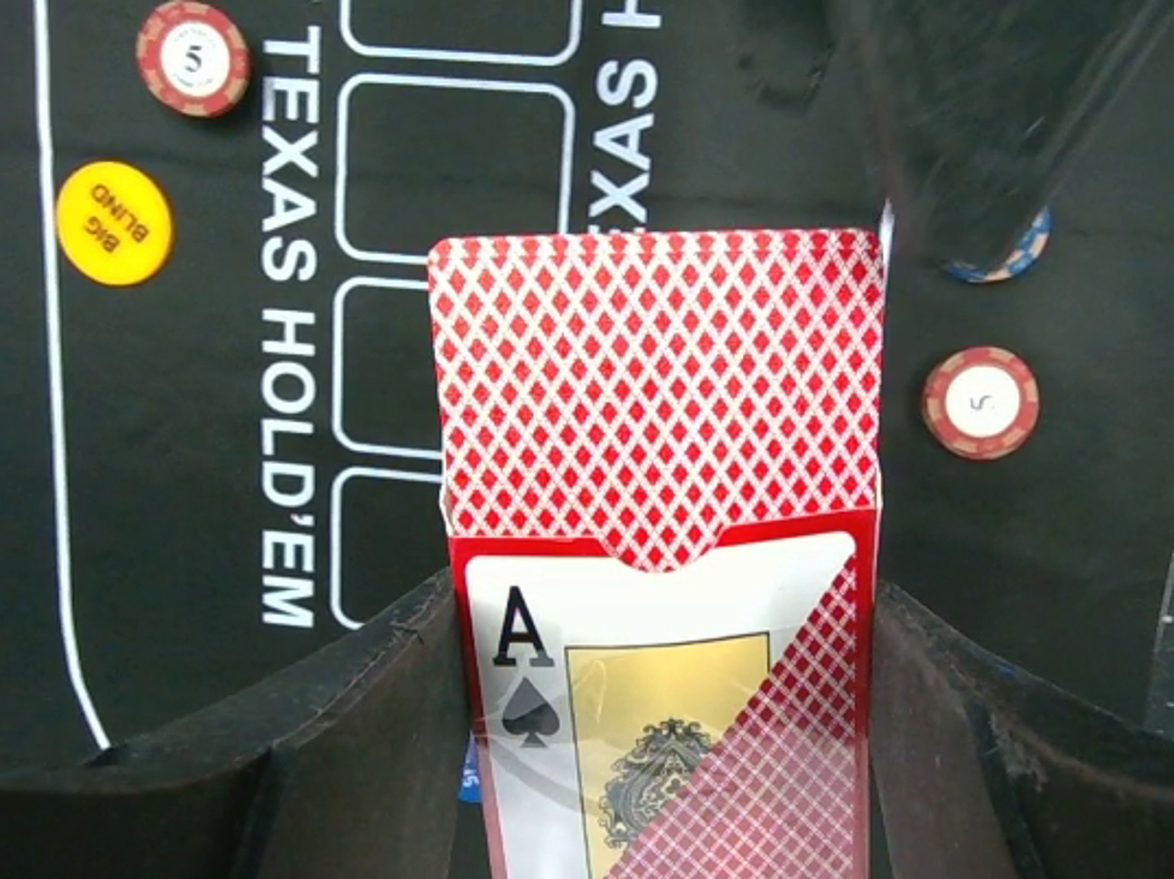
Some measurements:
Does the red chip @ (984, 392) stretch wider than 0.068 metres? nope
Which lies at the greater depth: the red chip @ (984, 392) or the red-backed card deck @ (659, 396)? Reply in plain English. Of the red chip @ (984, 392) and the red-backed card deck @ (659, 396), the more remote from the camera is the red chip.
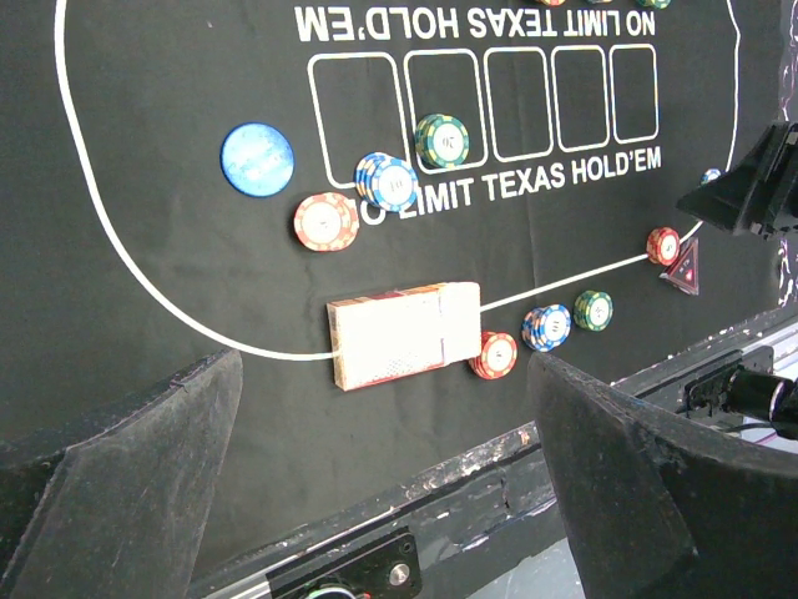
Does the blue disc @ (256, 152) stretch wider than 0.06 metres? nope
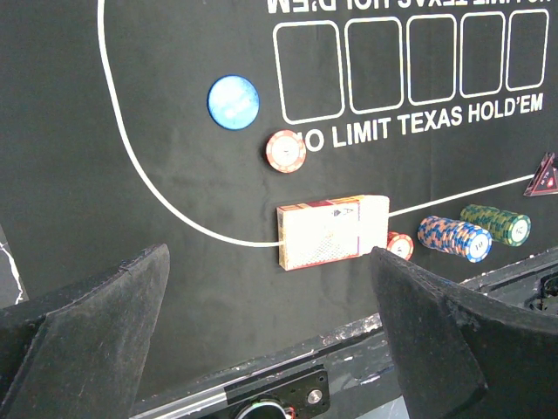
Does the blue chip @ (233, 99) stretch wider than 0.084 metres? nope
